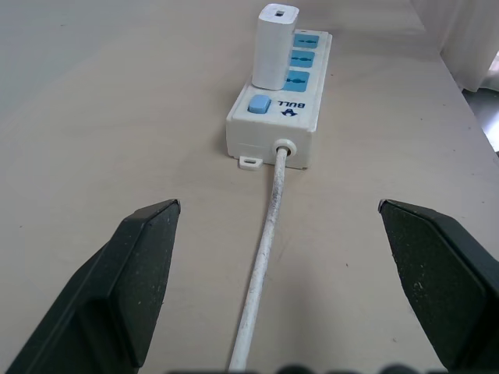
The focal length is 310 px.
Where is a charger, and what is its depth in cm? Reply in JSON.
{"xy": [274, 45], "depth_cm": 19.0}
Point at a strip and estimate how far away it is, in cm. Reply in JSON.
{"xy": [274, 128], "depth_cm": 18.4}
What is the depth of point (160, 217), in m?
0.083
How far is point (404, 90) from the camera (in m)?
0.276
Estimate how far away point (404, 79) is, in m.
0.291
